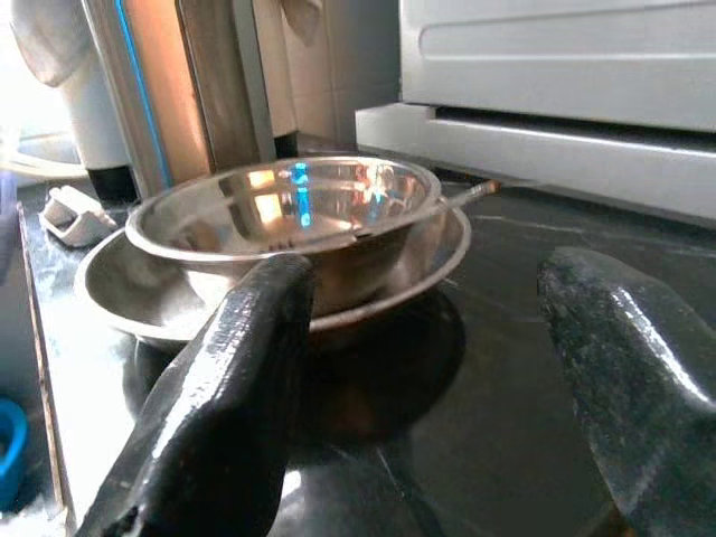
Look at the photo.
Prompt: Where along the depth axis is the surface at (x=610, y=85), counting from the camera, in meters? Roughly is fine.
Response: 0.32 meters

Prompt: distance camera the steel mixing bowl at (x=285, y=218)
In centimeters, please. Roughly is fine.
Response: 25 centimeters

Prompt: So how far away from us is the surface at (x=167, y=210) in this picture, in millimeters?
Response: 222 millimeters

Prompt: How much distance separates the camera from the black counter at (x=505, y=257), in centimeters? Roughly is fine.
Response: 27 centimeters

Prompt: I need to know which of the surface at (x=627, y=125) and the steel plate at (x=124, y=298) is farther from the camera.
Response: the surface at (x=627, y=125)

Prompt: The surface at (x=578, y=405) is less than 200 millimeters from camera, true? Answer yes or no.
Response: yes

